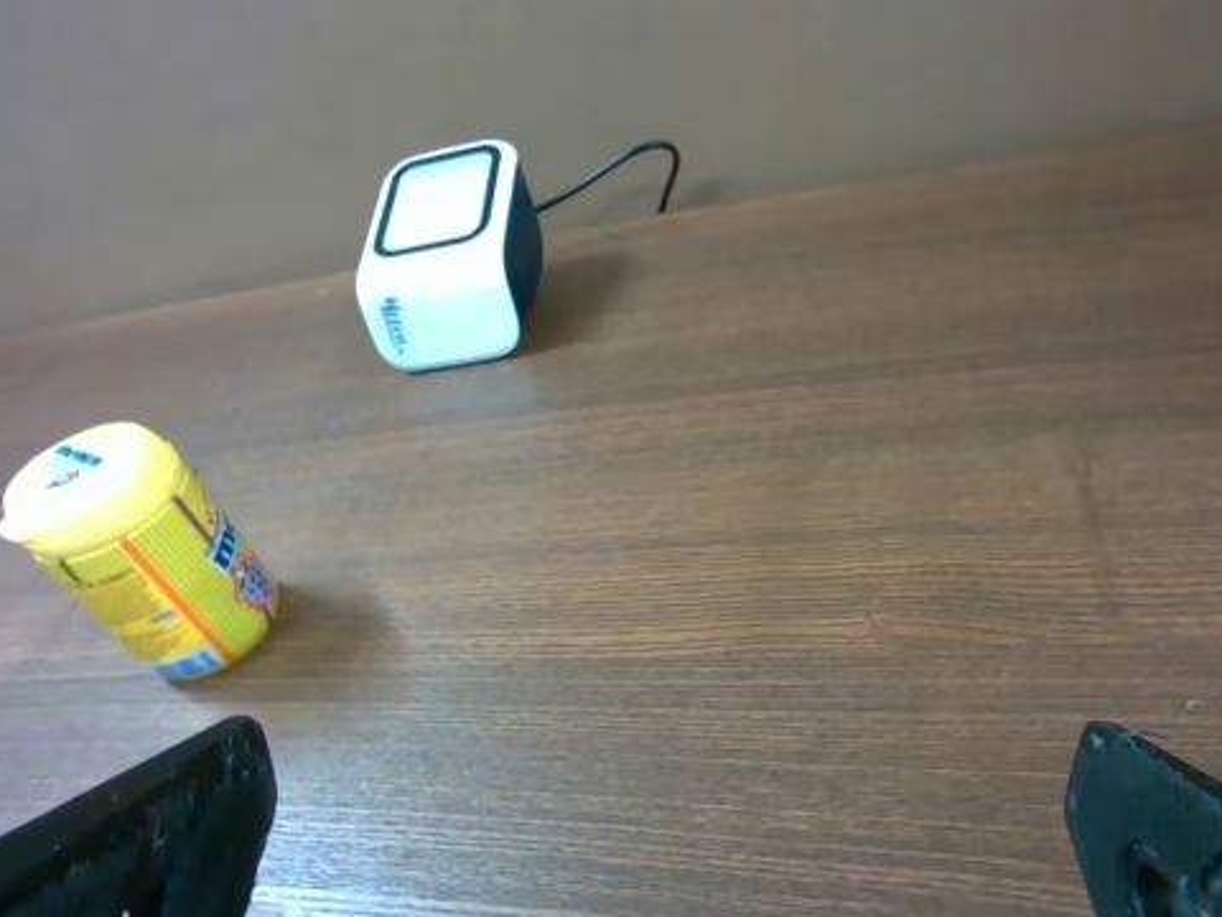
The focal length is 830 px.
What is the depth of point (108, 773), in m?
0.30
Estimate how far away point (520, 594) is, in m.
0.32
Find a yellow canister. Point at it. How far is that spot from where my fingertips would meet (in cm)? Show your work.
Where the fingertips would meet: at (670, 759), depth ≈ 9.5 cm
Yellow canister: at (115, 520), depth ≈ 27.6 cm
Forward = object depth - fingertip depth = 27.6 - 9.5 = 18.1 cm
Right of the fingertips ≈ -18.8 cm
Down from the fingertips ≈ -1.3 cm
Distance = √(forward² + right² + down²) = √(18.1² + (-18.8)² + (-1.3)²) = 26.1 cm
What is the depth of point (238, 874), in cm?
8.8
